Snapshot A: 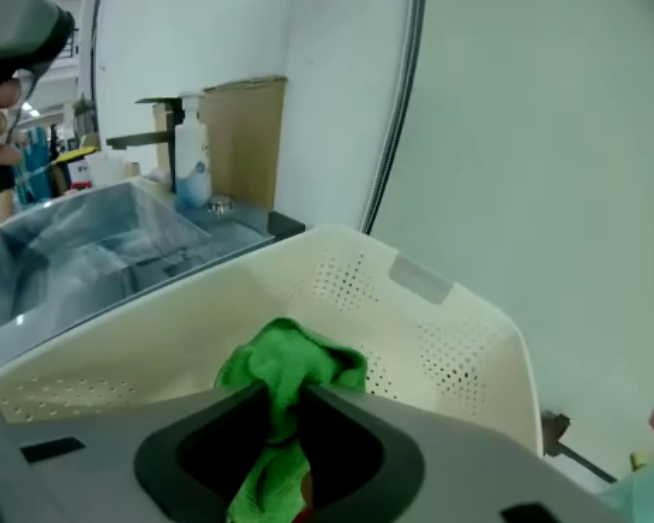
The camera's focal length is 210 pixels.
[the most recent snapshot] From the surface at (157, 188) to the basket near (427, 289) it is 48.0 centimeters.
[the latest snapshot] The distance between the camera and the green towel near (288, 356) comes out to 10.3 centimeters.
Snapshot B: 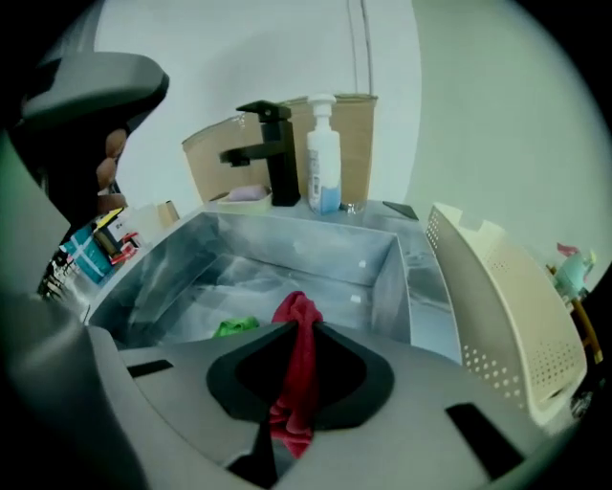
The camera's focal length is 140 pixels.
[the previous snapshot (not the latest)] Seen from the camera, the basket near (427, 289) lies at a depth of 24.7 centimeters.
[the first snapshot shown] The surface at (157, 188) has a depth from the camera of 32.2 centimeters.
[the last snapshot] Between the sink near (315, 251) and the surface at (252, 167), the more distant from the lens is the surface at (252, 167).
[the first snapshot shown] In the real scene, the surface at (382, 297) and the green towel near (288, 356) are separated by 19.1 centimeters, point to point.
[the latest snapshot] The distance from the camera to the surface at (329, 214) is 23.4 centimeters.
